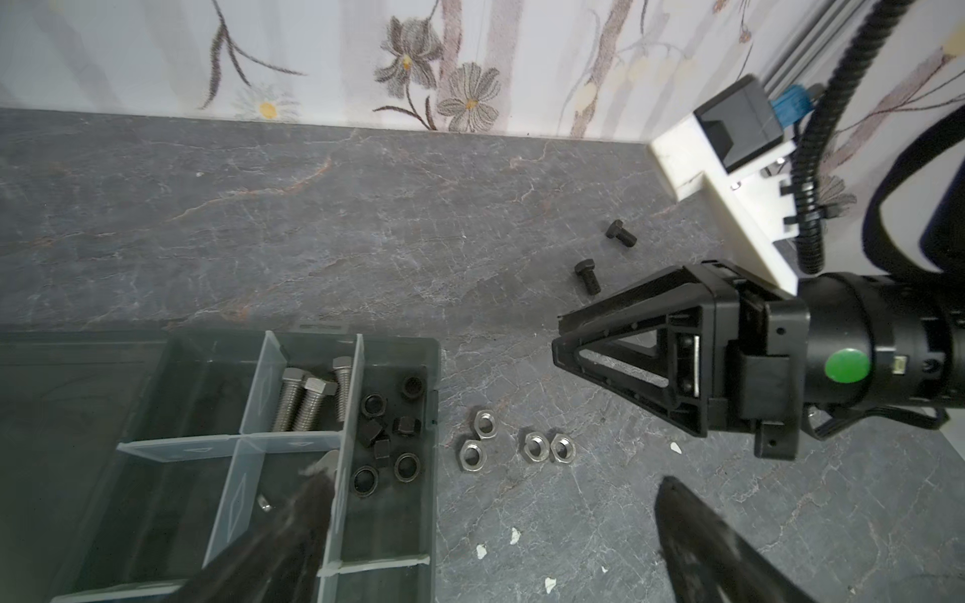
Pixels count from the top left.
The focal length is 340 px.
1. How far off is the dark grey organiser tray near (429, 397) from whoever took this picture? Round it. Say it as you would aloud.
twenty-seven centimetres
2. Is the dark grey organiser tray near (429, 397) sitting left or right of the fingertips?
left
